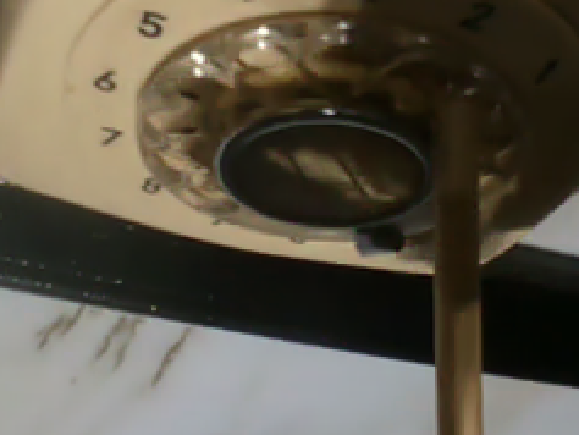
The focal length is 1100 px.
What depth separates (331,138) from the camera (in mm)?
212

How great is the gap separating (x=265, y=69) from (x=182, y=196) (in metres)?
0.051

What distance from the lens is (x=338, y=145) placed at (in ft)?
0.704

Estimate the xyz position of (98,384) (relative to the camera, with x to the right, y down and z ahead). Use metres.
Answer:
(-0.064, 0.056, 0.368)

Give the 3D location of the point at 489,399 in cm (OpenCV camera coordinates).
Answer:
(7.3, 6.6, 39.9)

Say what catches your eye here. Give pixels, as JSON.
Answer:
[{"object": "thin rod", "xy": [458, 326]}]

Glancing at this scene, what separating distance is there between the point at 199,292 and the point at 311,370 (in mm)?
62

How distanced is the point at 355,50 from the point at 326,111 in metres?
0.014

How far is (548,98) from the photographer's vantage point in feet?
0.679

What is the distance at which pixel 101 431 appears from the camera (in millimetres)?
382

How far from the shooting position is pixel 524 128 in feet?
0.687

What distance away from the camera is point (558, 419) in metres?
0.411

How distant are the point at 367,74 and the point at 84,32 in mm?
53

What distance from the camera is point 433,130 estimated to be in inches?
8.34

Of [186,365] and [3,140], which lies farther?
[186,365]

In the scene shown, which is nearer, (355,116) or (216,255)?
(355,116)

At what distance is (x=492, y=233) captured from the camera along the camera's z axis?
0.241 meters

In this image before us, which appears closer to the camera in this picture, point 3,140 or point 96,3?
point 96,3
